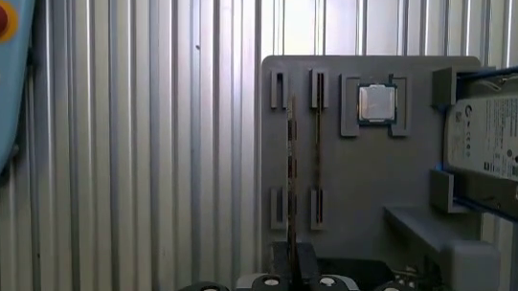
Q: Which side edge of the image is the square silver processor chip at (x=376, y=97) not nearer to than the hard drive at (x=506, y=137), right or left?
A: Right
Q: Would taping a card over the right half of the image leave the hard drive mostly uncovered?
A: No
